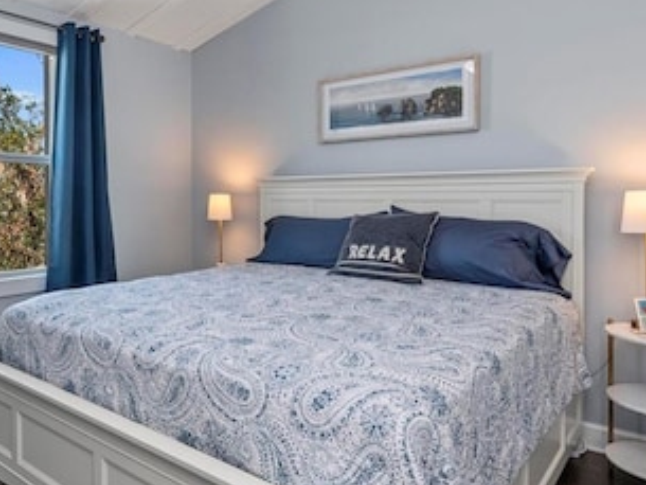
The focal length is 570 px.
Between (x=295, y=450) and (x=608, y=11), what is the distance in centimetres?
267

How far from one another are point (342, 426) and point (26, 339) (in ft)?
4.66

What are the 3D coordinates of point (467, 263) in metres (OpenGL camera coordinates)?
(0.66, -0.09, -2.94)

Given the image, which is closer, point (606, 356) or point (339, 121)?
point (606, 356)

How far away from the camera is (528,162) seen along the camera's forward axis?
325cm

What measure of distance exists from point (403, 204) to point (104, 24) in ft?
7.83

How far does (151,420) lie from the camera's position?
5.65 ft

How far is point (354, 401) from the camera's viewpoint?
1415mm

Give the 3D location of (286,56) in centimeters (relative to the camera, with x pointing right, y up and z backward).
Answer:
(-28, 135, -398)

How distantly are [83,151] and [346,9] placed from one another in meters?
1.98

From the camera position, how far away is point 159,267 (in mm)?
4342

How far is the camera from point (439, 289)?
2772mm

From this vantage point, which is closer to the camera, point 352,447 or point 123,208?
point 352,447

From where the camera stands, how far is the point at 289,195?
394cm

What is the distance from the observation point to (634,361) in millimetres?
3087

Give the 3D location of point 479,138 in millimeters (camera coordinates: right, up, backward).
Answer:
(851, 604, -3371)

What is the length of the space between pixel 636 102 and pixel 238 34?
261 centimetres

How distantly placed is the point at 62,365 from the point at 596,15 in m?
2.96

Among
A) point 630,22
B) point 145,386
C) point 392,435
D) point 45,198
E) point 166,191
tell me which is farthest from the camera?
point 166,191

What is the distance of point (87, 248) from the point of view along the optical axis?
11.6 feet

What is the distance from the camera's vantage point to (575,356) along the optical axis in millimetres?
2810

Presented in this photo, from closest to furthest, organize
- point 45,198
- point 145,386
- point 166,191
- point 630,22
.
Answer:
1. point 145,386
2. point 630,22
3. point 45,198
4. point 166,191
